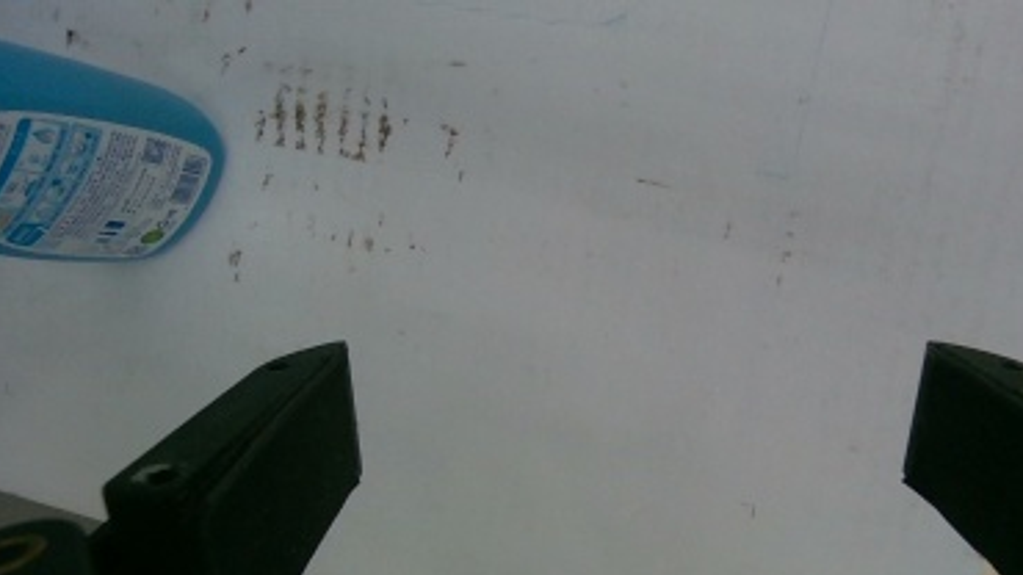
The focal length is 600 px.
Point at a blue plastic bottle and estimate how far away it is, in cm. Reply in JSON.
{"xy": [103, 147], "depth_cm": 23.8}
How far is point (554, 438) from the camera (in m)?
0.29
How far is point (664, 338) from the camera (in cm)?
27.6
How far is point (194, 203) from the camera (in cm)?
29.3
